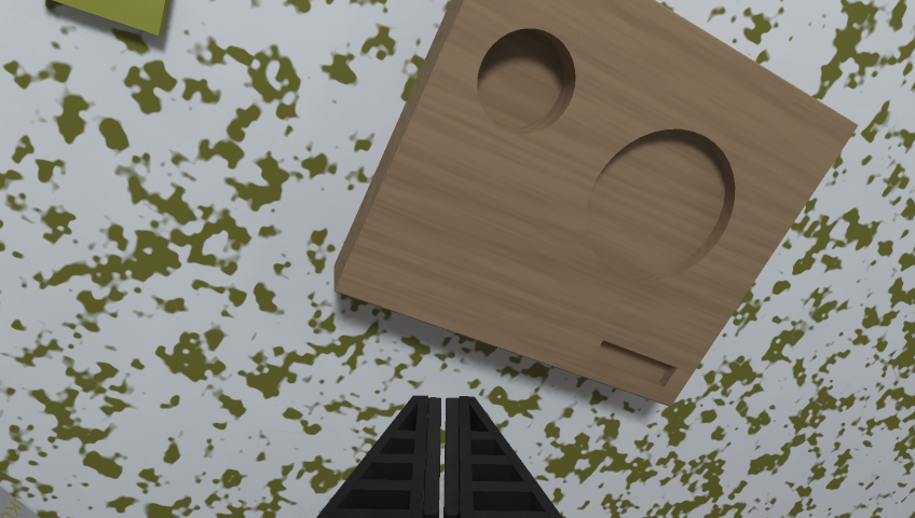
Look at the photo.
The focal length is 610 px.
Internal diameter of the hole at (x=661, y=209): 2.1 inches
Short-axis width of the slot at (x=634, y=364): 0.4 inches
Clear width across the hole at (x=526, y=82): 1.2 inches
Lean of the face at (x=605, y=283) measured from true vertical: 90°
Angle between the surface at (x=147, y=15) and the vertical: 90°
